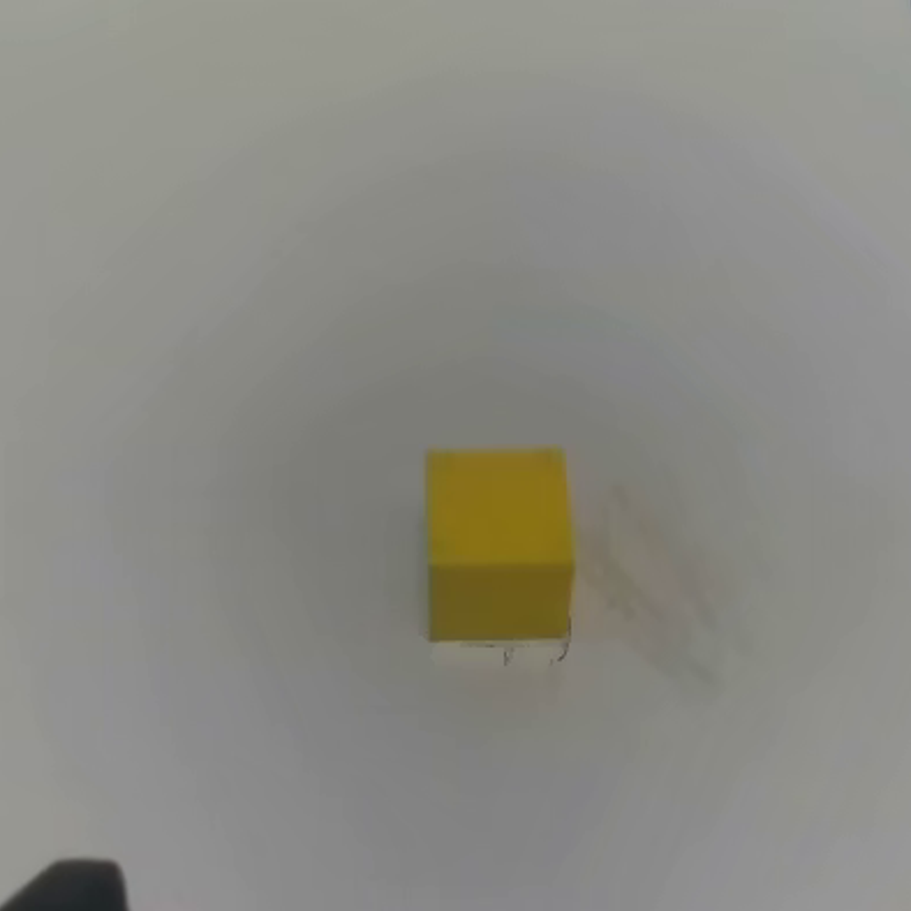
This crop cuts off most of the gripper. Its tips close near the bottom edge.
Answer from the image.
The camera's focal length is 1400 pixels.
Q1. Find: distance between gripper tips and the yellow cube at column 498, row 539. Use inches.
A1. Approximately 9.7 in.

